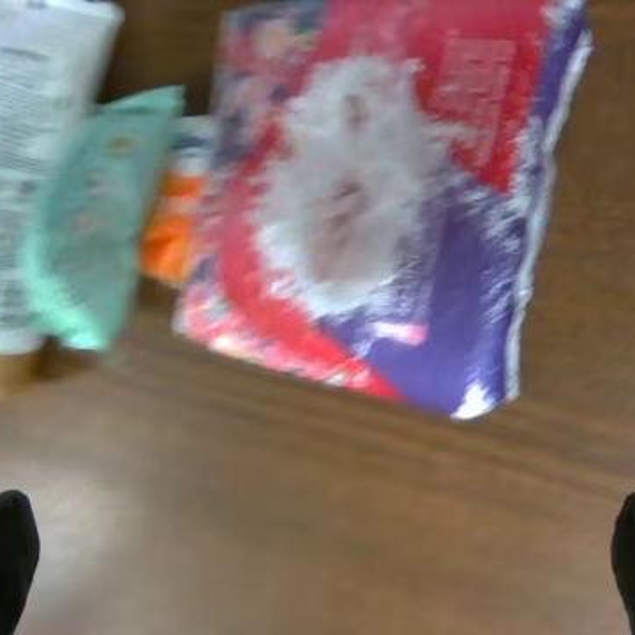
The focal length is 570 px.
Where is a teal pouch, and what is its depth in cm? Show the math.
Pixel: (101, 187)
Edges: (60, 341), (122, 101)
Size in the image = √((122 - 60)² + (341 - 101)²) = 248 px
Actual size ≈ 11.4 cm
Distance from the camera = focal length · actual size / size in the image = 570 · 11.4 / 248 = 26.2 cm
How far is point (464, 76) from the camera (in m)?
0.175
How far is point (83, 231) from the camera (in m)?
0.250
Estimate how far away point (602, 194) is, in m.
0.214
